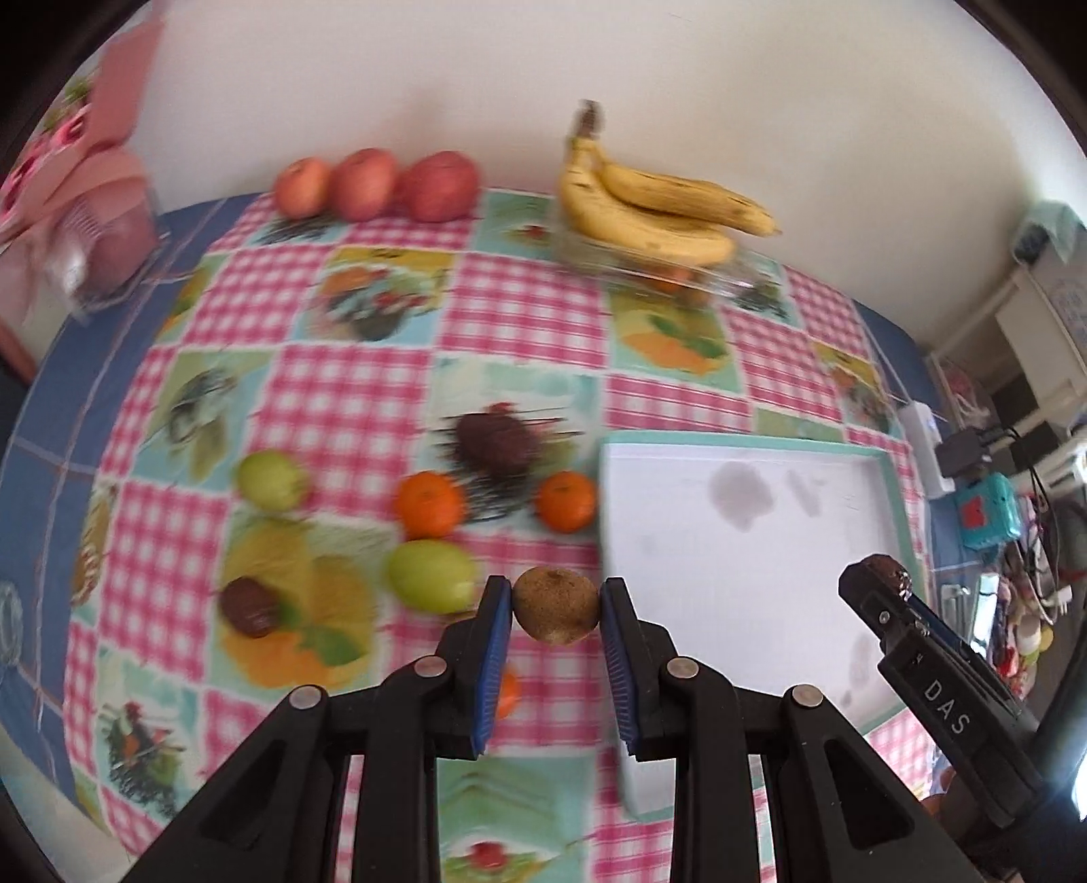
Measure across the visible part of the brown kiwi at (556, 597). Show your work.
Actual span ≈ 2.3 cm
Edges: (556, 568), (556, 646)
Span in pixels = 646 − 568 = 78 px
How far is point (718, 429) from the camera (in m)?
0.292
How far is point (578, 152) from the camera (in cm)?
25.6
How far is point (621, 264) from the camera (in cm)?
29.3
